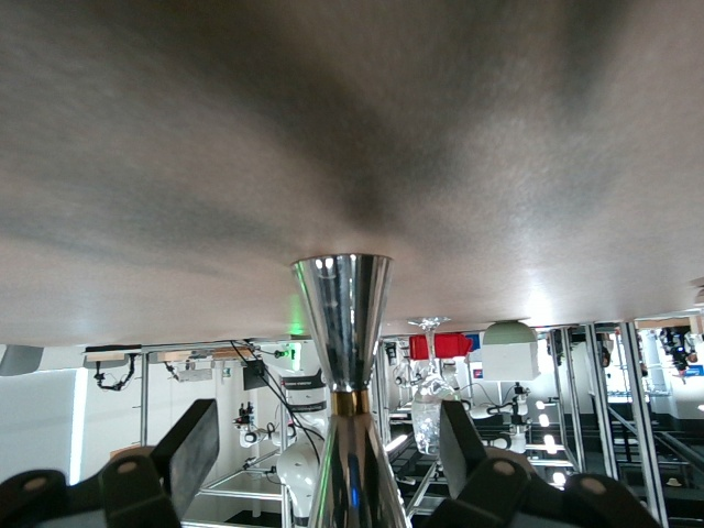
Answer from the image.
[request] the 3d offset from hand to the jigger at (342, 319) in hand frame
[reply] right by 1 cm, up by 4 cm and back by 0 cm
